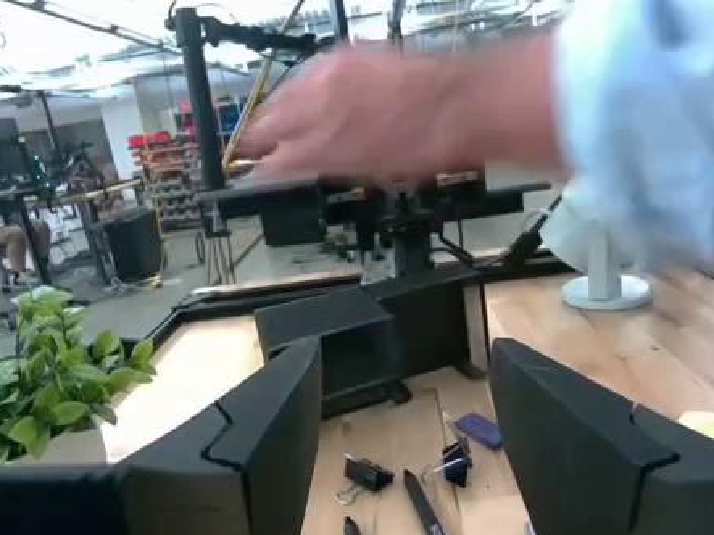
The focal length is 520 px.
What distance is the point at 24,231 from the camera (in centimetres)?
358.8

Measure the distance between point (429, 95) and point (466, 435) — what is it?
284mm

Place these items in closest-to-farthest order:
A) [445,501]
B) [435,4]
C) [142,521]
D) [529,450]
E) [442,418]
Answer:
[142,521] < [529,450] < [445,501] < [442,418] < [435,4]

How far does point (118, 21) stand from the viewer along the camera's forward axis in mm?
4267

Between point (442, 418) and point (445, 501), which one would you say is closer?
point (445, 501)

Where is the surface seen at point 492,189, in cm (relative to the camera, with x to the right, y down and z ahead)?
(30.3, -17.5, 116.5)

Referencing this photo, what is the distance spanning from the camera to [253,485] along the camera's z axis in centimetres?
6.0

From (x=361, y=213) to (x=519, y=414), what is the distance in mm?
603

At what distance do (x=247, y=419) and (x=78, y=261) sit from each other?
4.81 meters

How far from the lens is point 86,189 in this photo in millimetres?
4233

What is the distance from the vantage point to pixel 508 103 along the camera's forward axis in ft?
0.76

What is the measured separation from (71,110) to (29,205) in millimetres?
1262

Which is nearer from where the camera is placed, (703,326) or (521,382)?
(521,382)

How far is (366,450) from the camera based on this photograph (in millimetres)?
427

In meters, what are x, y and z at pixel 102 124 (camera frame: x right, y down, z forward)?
(-2.148, -1.204, 4.399)

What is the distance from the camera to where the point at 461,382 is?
50.5 centimetres

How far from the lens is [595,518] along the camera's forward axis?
6.7cm

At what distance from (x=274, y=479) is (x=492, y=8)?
4.58 metres

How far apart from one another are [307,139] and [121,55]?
15.896ft

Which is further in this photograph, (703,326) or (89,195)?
(89,195)

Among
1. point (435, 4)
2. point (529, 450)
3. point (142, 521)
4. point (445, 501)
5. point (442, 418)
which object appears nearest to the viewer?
point (142, 521)

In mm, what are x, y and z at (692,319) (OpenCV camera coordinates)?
(356, 56, 547)

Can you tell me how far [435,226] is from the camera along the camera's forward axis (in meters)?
0.77
